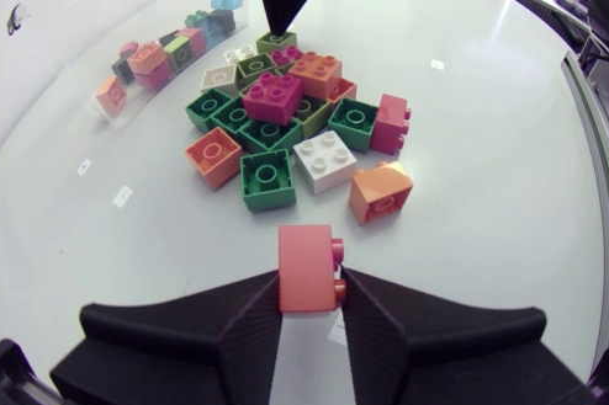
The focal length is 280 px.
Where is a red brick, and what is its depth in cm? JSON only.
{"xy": [308, 267], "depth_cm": 9.3}
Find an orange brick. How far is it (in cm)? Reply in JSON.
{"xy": [380, 191], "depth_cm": 15.3}
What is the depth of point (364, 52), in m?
0.276
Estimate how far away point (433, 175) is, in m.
0.193
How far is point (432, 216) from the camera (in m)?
0.177
